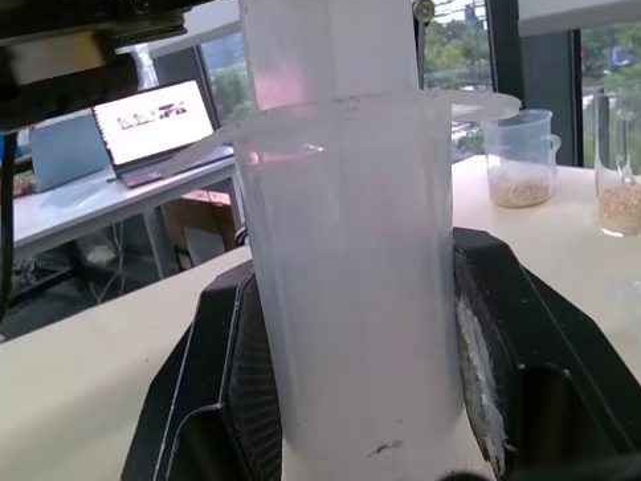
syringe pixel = <347, 263>
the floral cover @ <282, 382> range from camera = floral cover not found
